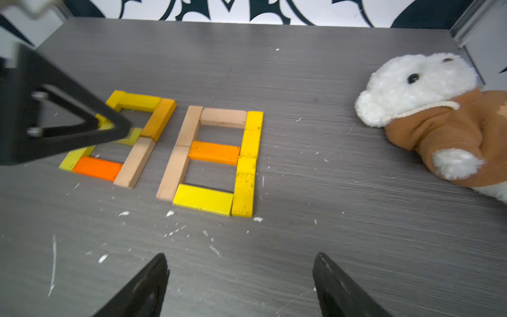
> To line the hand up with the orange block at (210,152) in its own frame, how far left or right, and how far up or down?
Left: 6.2cm, down: 3.5cm
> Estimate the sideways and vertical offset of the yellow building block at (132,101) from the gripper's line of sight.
Left: 23.8cm, up: 2.4cm
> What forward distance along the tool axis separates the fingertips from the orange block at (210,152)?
About 21.0cm
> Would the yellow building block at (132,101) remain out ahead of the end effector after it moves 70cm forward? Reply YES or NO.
NO
